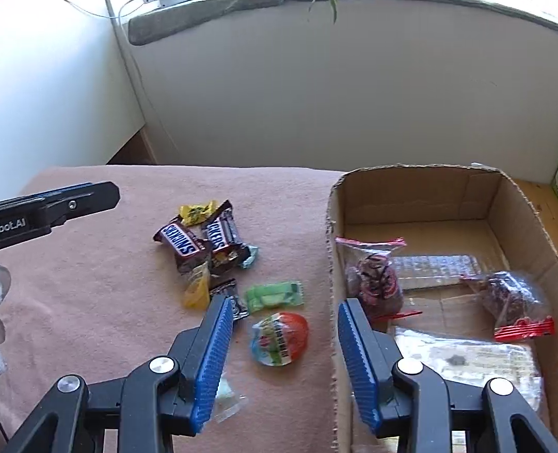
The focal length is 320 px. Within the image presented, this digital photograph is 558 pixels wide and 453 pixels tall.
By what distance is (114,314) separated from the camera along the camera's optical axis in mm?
267

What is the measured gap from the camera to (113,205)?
195 mm

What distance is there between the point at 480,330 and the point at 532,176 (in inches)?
28.34

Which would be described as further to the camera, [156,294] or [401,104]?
[401,104]

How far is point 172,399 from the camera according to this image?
0.219ft

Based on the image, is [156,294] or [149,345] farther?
[156,294]

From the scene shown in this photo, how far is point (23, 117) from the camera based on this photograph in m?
0.47

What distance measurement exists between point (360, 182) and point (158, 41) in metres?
0.68

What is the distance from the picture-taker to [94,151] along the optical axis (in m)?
0.70

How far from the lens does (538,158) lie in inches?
23.74

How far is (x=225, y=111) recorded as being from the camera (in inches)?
29.98

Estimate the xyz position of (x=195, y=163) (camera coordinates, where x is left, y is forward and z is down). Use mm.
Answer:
(250, 916, -187)

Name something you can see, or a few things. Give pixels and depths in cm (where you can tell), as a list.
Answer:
- small clear wrapper (228, 402)
- red egg-shaped treat (280, 338): 21.8 cm
- green candy (274, 294): 25.6 cm
- cardboard box (334, 229): 23.2 cm

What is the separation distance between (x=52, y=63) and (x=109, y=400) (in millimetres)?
752

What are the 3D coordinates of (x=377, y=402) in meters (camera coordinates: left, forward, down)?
(-0.024, 0.067, 0.043)

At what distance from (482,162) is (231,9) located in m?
0.70

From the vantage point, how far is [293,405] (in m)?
0.19

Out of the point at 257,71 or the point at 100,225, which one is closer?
the point at 100,225
